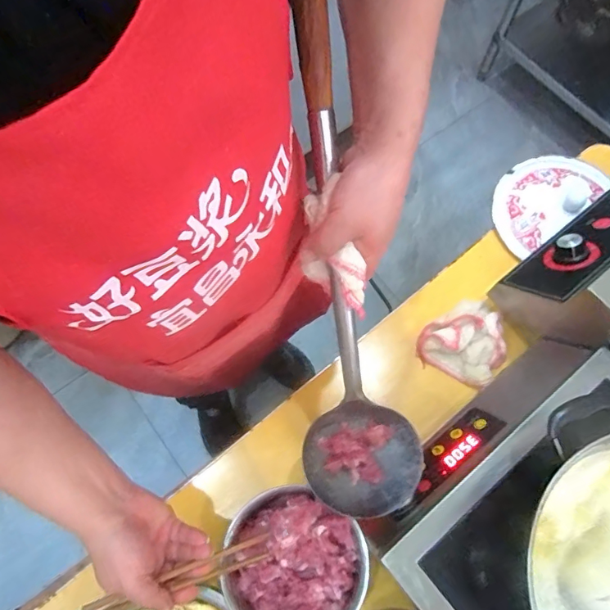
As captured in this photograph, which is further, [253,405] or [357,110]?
[253,405]

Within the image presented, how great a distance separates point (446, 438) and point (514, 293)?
0.870 feet

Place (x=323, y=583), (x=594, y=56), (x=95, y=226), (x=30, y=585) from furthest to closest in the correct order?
(x=594, y=56) > (x=30, y=585) > (x=323, y=583) > (x=95, y=226)

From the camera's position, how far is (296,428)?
651 millimetres

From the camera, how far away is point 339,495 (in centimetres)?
51.7

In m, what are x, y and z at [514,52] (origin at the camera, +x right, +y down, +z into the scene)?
(0.708, -0.849, 1.609)

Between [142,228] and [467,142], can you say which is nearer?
[142,228]

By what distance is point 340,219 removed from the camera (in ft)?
1.316

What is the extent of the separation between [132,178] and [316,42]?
235mm

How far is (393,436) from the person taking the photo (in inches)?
20.92

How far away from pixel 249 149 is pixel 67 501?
34.6 centimetres

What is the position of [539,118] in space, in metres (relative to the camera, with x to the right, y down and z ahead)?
(0.811, -0.641, 1.632)

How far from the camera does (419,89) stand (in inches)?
14.85

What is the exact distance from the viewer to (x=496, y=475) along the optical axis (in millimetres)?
500

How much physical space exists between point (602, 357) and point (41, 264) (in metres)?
0.577

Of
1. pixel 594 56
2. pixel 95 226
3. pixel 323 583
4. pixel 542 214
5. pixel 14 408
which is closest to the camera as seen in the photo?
pixel 95 226

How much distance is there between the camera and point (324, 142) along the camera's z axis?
41.4cm

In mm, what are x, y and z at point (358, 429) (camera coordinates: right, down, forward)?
(63, 147, 537)

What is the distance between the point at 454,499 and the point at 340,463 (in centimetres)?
13.0

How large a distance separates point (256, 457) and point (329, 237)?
370mm

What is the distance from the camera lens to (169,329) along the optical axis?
401mm

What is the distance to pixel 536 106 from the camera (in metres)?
1.630

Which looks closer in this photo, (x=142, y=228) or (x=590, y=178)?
(x=142, y=228)
